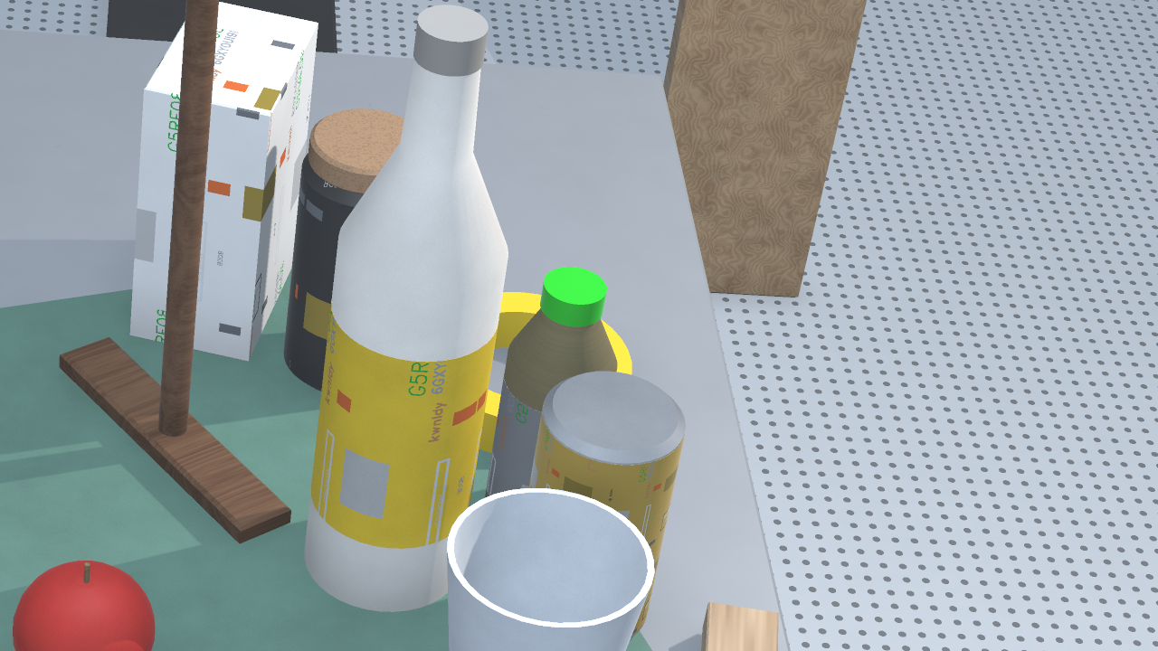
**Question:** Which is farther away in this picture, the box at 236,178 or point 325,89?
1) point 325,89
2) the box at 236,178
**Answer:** 1)

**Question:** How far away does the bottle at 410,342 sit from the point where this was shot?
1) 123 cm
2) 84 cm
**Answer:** 1)

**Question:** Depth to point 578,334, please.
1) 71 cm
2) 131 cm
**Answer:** 2)

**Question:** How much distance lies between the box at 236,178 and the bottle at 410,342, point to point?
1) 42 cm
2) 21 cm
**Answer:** 2)

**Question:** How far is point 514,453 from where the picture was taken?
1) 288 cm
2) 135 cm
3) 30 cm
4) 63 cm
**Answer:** 2)

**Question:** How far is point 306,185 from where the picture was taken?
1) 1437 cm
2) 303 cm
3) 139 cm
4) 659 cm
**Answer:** 3)

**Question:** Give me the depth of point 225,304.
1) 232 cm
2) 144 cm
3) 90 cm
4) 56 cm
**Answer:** 2)

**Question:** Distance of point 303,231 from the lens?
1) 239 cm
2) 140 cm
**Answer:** 2)

